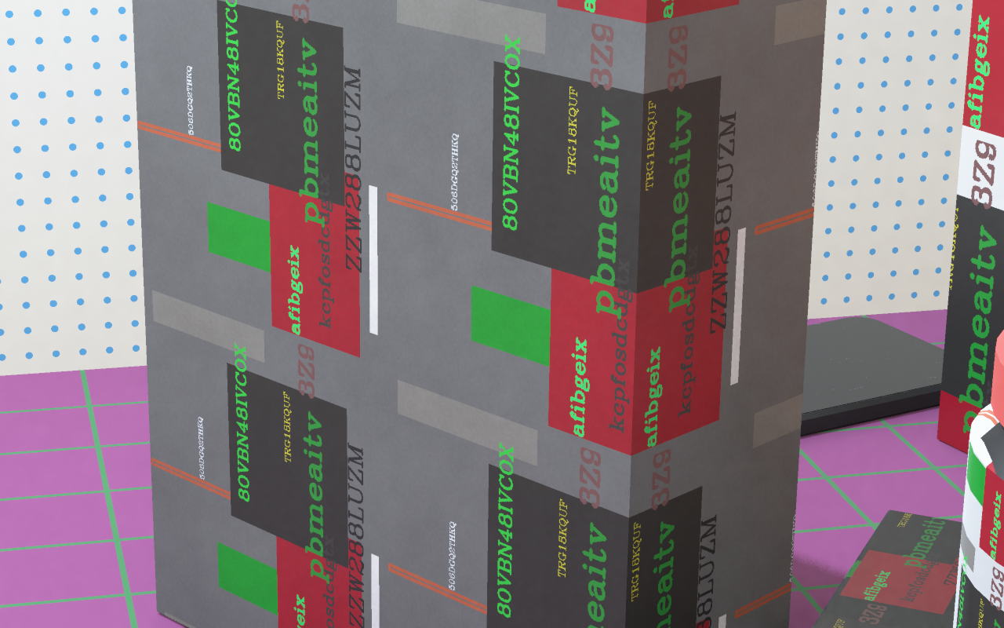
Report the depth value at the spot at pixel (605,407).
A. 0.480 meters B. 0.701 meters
A. 0.480 meters

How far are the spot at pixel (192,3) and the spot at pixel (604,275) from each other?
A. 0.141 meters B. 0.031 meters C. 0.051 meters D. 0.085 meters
A. 0.141 meters

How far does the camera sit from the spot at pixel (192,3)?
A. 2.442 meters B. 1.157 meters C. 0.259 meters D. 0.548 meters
D. 0.548 meters

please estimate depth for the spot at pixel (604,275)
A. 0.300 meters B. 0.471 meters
B. 0.471 meters

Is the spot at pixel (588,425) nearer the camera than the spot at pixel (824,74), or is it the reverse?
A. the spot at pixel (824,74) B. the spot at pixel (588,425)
B. the spot at pixel (588,425)

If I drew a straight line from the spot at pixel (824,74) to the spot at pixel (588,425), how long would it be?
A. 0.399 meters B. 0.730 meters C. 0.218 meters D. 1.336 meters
B. 0.730 meters

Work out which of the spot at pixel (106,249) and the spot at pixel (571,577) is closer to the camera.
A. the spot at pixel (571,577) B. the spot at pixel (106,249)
A. the spot at pixel (571,577)

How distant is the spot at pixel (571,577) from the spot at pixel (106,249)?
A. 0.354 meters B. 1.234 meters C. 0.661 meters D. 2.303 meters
C. 0.661 meters

